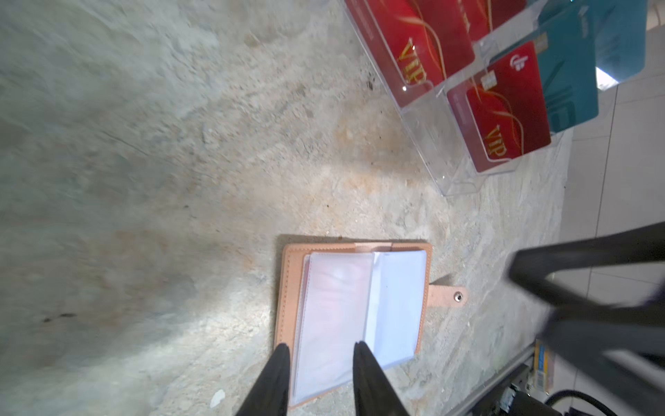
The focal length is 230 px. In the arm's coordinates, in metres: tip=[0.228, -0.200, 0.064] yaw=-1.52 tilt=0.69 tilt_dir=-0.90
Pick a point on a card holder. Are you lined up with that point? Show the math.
Card holder: pixel (289, 295)
Spot straight below the gripper: (263, 302)
Error right in the picture ≈ 0.014 m
Error up in the picture ≈ 0.004 m
Picture right, in the arm's axes = (cos(yaw), sin(yaw)) = (cos(-1.52), sin(-1.52)) = (0.051, -0.999)
Picture up, in the arm's axes = (-sin(yaw), cos(yaw)) = (0.999, 0.051)
Move = error right × picture right + error up × picture up = 0.014 × (0.051, -0.999) + 0.004 × (0.999, 0.051) = (0.005, -0.014) m
Target = tip + move = (0.228, -0.200) + (0.005, -0.014) = (0.233, -0.214) m
Length of the move = √(0.005² + (-0.014)²) = 0.015 m
Lined up (within 0.02 m)? 0.015 < 0.02, so yes
